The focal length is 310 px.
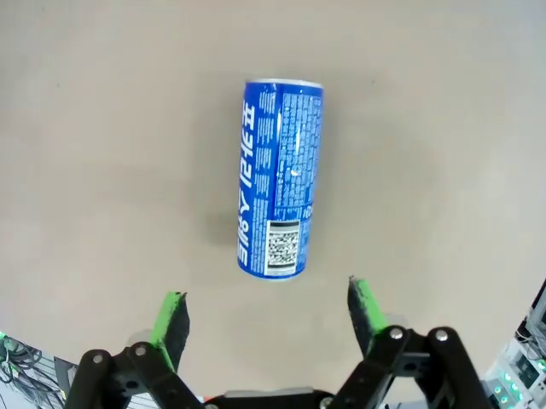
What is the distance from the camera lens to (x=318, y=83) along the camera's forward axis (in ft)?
0.702

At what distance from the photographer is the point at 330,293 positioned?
0.279m

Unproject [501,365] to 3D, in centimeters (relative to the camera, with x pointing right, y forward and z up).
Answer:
(178.2, 168.1, -121.8)

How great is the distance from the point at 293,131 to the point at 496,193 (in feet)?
0.737

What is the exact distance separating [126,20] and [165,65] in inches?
2.14

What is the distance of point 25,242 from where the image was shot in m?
0.252

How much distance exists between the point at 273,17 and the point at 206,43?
53 mm

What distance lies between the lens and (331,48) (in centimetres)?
20.5

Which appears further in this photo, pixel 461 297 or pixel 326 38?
pixel 461 297

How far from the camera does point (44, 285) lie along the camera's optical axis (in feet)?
0.889

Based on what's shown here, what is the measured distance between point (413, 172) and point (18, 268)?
1.403 feet

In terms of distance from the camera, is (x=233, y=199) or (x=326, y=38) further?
(x=233, y=199)

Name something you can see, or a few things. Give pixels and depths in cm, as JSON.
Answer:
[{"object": "can", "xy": [277, 178], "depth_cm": 18.6}]

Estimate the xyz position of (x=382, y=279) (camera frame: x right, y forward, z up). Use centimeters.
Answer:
(10.5, 27.6, -6.7)

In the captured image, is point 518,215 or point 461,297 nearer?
point 518,215

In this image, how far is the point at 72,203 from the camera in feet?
0.786

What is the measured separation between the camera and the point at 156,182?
237mm

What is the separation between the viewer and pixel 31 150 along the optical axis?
22.0 cm
